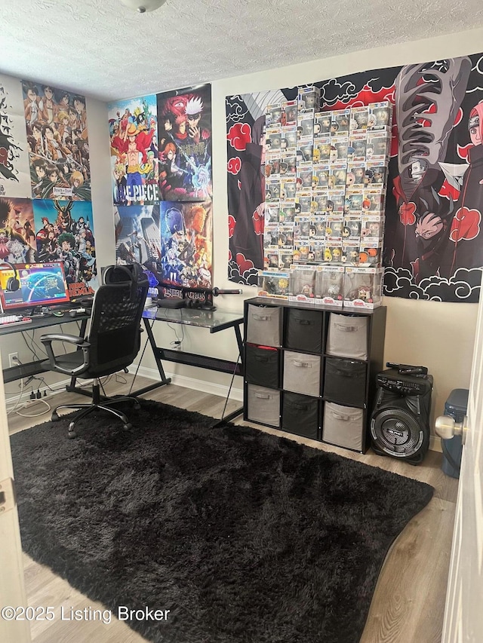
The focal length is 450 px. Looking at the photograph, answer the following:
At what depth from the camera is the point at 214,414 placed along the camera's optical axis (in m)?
3.54

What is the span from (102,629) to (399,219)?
2.71m

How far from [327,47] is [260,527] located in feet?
9.45

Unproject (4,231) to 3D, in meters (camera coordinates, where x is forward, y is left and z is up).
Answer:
(3.53, 1.87, 0.72)

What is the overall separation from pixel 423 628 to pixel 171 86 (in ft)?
12.9

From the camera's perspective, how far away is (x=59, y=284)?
12.5ft

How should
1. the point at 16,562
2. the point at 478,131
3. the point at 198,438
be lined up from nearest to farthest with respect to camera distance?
1. the point at 16,562
2. the point at 478,131
3. the point at 198,438

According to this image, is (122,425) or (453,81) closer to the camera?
(453,81)

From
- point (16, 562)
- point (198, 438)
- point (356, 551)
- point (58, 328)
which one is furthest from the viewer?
point (58, 328)

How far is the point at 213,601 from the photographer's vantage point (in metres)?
1.76

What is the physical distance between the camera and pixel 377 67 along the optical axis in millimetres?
2869

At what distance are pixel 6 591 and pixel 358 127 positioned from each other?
297 centimetres

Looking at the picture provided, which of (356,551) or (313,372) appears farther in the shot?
(313,372)

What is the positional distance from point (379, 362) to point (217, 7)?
7.60 feet

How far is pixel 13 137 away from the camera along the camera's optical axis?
3504mm

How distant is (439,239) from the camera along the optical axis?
9.21 feet

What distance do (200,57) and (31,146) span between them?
160cm

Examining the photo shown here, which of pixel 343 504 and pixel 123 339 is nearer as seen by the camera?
pixel 343 504

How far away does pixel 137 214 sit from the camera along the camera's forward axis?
4.22 m

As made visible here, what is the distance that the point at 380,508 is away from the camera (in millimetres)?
2336

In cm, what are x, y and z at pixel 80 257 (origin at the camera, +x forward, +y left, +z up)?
(414, 150, 60)

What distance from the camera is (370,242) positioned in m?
2.96

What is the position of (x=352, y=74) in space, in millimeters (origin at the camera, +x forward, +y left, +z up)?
(2961, -735, 1645)
